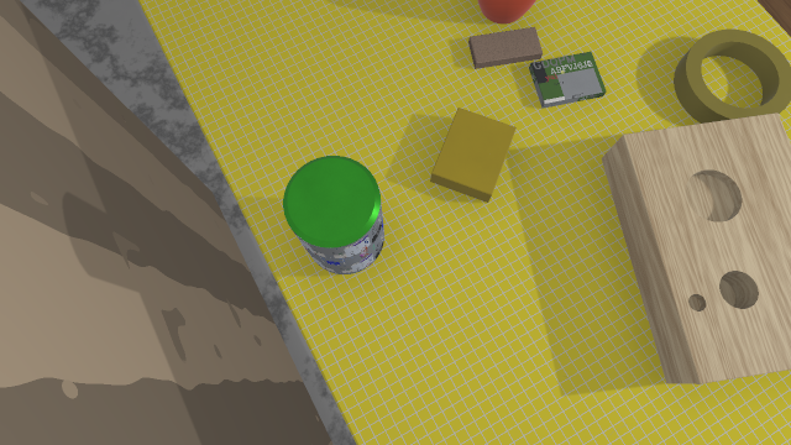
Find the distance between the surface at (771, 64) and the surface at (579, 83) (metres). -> 0.19
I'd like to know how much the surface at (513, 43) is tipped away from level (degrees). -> 0
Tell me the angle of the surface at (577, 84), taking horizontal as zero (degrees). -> 0
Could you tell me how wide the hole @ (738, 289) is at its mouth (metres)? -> 0.03
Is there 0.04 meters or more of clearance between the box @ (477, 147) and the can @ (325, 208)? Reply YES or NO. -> YES
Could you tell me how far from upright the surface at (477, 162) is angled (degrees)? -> 90
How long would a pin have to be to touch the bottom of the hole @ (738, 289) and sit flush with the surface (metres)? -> 0.03
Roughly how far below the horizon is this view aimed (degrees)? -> 73
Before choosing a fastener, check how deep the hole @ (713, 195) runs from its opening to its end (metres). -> 0.01
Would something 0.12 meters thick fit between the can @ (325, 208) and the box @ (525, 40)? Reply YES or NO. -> YES
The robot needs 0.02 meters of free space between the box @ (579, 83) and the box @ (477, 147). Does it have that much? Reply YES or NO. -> YES
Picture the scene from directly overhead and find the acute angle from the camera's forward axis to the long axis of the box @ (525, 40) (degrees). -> 82
